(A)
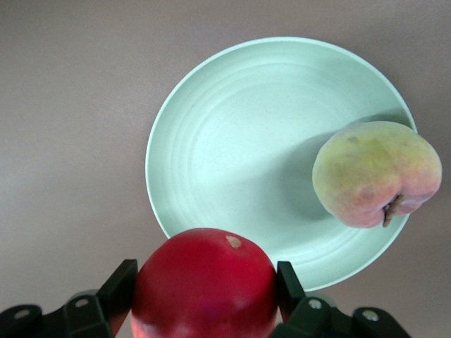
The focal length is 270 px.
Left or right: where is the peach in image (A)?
Right
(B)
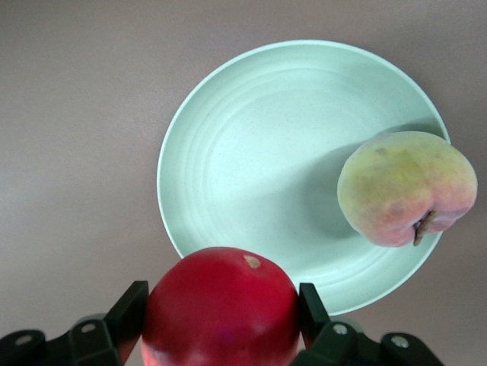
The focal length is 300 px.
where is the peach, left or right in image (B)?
Right
